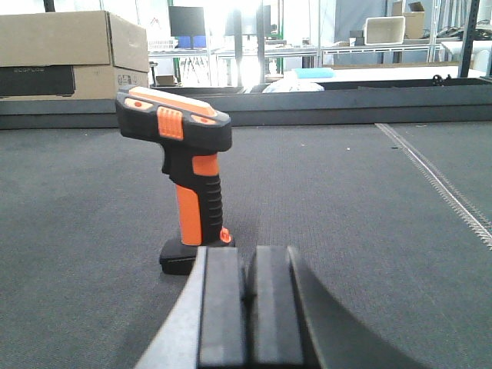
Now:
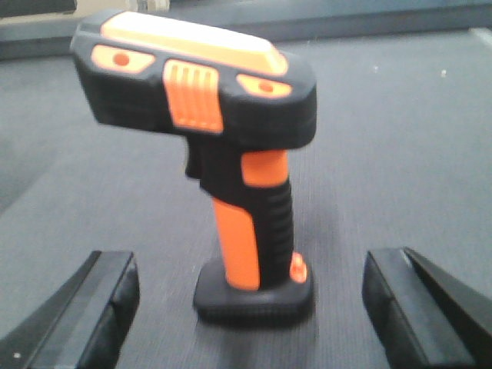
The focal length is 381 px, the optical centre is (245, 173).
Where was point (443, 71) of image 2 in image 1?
[348, 148]
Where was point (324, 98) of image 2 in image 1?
[263, 161]
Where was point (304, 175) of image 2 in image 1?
[241, 203]
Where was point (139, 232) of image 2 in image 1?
[122, 232]
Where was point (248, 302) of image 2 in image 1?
[194, 253]
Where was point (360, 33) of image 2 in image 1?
[296, 122]
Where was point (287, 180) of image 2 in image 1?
[217, 175]
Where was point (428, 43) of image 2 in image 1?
[343, 131]
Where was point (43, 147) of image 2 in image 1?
[46, 186]
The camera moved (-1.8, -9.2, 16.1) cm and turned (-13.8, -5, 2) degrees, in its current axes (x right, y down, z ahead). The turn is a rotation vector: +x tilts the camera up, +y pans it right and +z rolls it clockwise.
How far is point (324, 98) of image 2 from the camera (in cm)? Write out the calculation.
In image 1: (263, 161)
Lens distortion: small
Corrected for the turn = (263, 161) rotated by (13.8, 5, -2) degrees = (296, 65)
Parallax in y = 65 − 98 = -33 px
Pixels from centre = 65 − 173 = -108 px
Depth = (focal length × move down − pixels from centre × move ahead) / parallax = (381 × (-9.2) − (-108) × 16.1) / (-33) = (-3505.2 − (-1738.8)) / (-33) = -1766.4 / (-33) = 53.5 cm
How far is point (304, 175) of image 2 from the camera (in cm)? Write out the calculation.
In image 1: (241, 203)
Lens distortion: small
Corrected for the turn = (241, 203) rotated by (13.8, 5, -2) degrees = (274, 110)
Parallax in y = 110 − 175 = -65 px
Pixels from centre = 110 − 173 = -63 px
Depth = (focal length × move down − pixels from centre × move ahead) / parallax = (381 × (-9.2) − (-63) × 16.1) / (-65) = (-3505.2 − (-1014.3)) / (-65) = -2490.9 / (-65) = 38.3 cm
